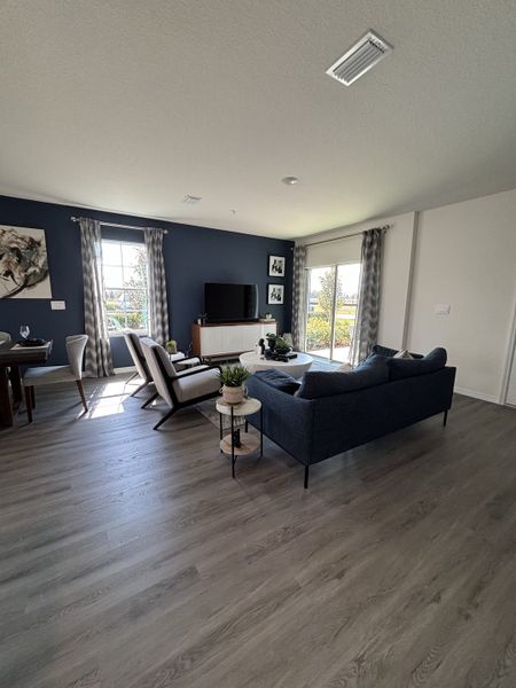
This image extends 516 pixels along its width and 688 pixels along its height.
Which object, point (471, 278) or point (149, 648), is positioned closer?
point (149, 648)

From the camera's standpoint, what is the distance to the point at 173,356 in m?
4.16

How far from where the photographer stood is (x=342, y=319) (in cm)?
582

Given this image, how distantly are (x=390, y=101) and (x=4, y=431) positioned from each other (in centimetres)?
448

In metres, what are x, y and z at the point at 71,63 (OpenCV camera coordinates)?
(-1.13, -1.69, 1.67)

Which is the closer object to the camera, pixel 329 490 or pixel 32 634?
pixel 32 634

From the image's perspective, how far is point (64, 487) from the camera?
6.67 feet

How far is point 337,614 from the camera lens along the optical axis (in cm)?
125

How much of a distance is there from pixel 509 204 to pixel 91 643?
5.42 metres

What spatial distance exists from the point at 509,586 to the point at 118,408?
365cm

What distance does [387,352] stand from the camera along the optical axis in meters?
3.67

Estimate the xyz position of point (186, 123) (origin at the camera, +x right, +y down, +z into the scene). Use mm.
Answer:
(-575, -1770, 2211)

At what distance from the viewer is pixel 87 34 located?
149 cm

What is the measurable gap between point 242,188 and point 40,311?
363cm

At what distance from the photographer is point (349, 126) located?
2.22 metres

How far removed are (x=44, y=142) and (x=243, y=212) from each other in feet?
8.75

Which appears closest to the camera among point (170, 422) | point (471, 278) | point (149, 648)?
point (149, 648)

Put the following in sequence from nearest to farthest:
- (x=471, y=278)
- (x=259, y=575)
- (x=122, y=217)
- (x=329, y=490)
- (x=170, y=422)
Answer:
(x=259, y=575) < (x=329, y=490) < (x=170, y=422) < (x=471, y=278) < (x=122, y=217)

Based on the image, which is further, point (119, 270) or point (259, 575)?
point (119, 270)

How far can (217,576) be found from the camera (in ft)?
4.66

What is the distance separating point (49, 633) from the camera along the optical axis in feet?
3.83

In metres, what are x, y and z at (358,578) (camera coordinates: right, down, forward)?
(0.52, 1.21, 1.42)

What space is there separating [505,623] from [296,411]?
1.36 metres
